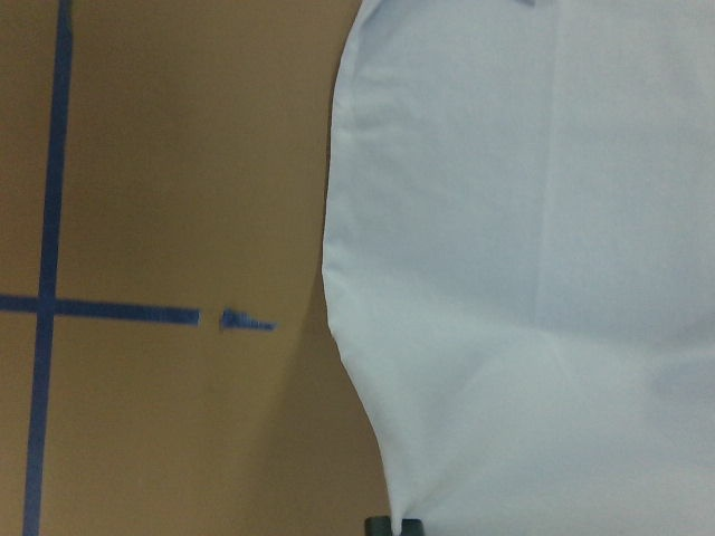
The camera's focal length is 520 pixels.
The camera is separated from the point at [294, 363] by 33.0 cm.
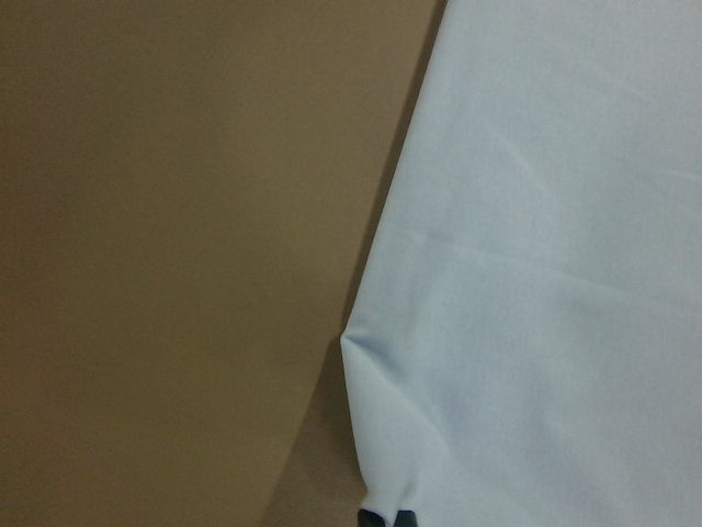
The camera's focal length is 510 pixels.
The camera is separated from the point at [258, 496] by 18.9 cm.
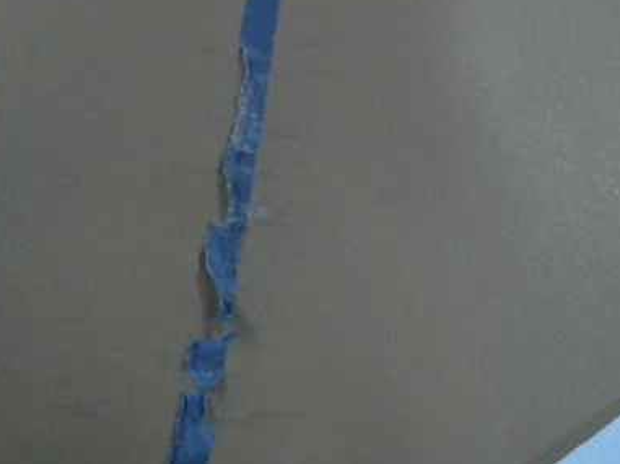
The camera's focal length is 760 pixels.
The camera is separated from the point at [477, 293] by 19.1 cm.
